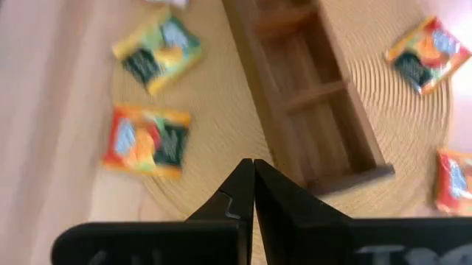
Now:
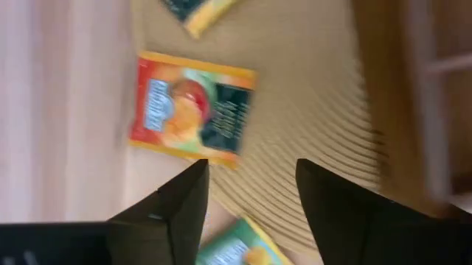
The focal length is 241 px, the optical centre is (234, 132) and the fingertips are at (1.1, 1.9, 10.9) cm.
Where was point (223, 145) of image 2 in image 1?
[169, 164]
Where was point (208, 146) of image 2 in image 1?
[158, 166]
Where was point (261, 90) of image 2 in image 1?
[195, 126]
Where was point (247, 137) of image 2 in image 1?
[186, 158]
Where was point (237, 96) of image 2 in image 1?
[179, 130]
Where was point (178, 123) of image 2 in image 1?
[138, 150]
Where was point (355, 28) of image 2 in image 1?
[248, 87]
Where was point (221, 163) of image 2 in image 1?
[167, 176]
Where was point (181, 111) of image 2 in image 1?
[140, 141]
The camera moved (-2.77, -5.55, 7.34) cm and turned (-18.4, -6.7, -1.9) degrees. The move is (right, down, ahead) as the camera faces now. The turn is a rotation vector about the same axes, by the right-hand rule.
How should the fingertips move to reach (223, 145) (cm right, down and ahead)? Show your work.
In image 1: (169, 164)
Lens distortion: small
With the camera's turn undone = (169, 164) rotated by (18.4, 6.7, 1.9) degrees = (198, 84)
Shift in y = 84 − 145 = -61 px
Pixels from centre = 84 − 132 = -48 px
Depth = (focal length × move down − pixels from centre × move ahead) / shift = (241 × (-5.55) − (-48) × 7.34) / (-61) = (-1337.55 − (-352.32)) / (-61) = -985.23 / (-61) = 16.2 cm
Right of the camera = (x − centre x) × depth / focal length = (223 − 234) × 16.2 / 241 = -0.7 cm
Down from the camera = (y − centre y) × depth / focal length = (145 − 132) × 16.2 / 241 = 0.9 cm
From the fingertips = (right, down, depth) − fingertips = (-0.7, 0.9, 16.2) − (1.1, 1.9, 10.9) = (-1.8, -1.0, 5.3) cm
Between the fingers? no
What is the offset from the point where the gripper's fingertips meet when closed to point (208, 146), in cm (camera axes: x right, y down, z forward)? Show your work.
In image 1: (158, 166)
Lens distortion: small
With the camera's turn undone = (158, 166) rotated by (18.4, 6.7, 1.9) degrees = (188, 86)
Shift in y = 86 − 146 = -60 px
Pixels from centre = 86 − 132 = -46 px
Depth = (focal length × move down − pixels from centre × move ahead) / shift = (241 × (-5.55) − (-46) × 7.34) / (-60) = (-1337.55 − (-337.64)) / (-60) = -999.91 / (-60) = 16.7 cm
Right of the camera = (x − centre x) × depth / focal length = (208 − 234) × 16.7 / 241 = -1.8 cm
Down from the camera = (y − centre y) × depth / focal length = (146 − 132) × 16.7 / 241 = 1.0 cm
From the fingertips = (right, down, depth) − fingertips = (-1.8, 1.0, 16.7) − (1.1, 1.9, 10.9) = (-2.9, -0.9, 5.8) cm
Between the fingers? no
